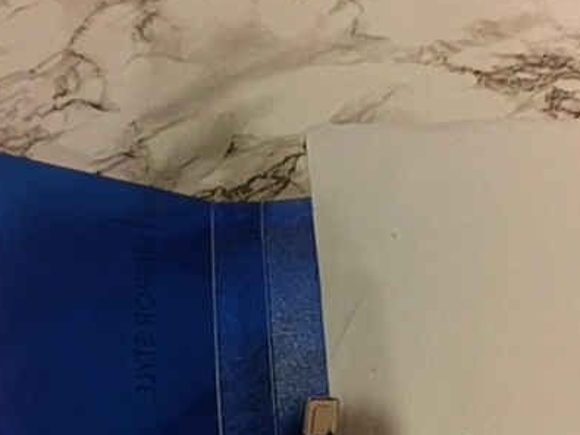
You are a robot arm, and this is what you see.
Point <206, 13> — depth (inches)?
8.8

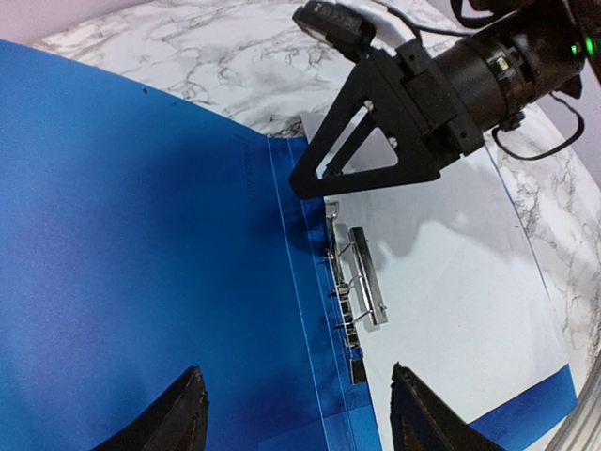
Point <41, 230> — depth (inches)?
7.7

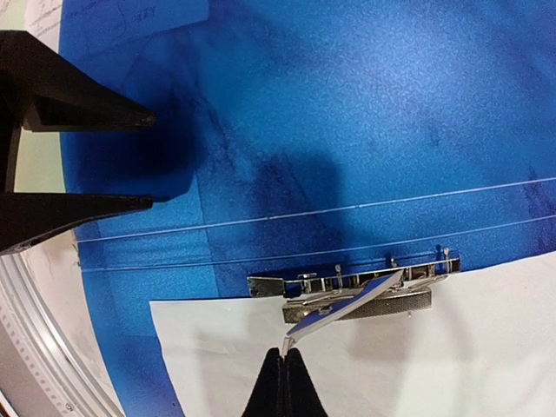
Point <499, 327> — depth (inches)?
4.6

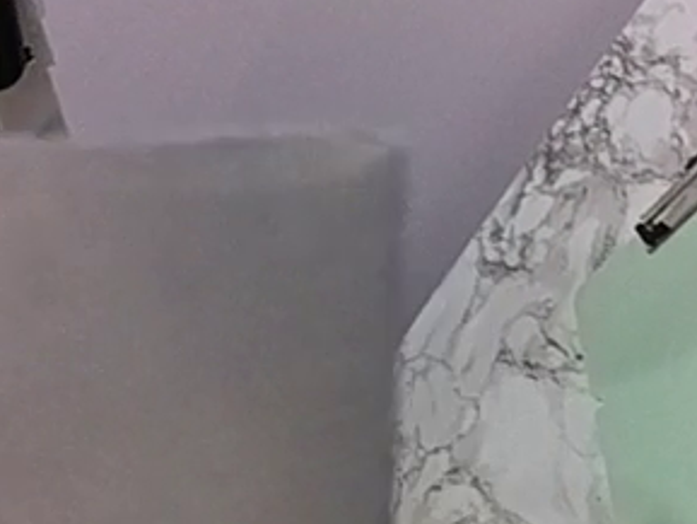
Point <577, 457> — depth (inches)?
15.8

